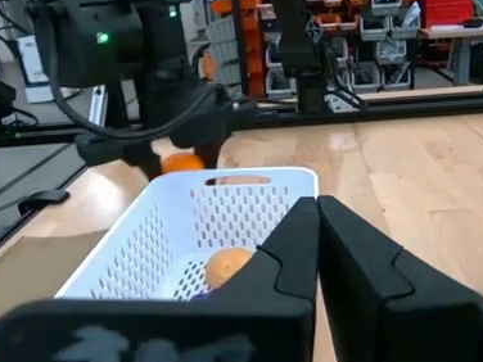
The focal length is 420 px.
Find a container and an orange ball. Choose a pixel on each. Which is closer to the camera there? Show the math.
Container: at (197, 215), depth: about 37.8 cm
Orange ball: at (183, 161), depth: about 42.5 cm
Compare the depths: 37.8 < 42.5
Closer to the camera: container
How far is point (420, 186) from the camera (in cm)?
48.6
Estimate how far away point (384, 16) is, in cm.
196.6
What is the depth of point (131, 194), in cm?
52.0
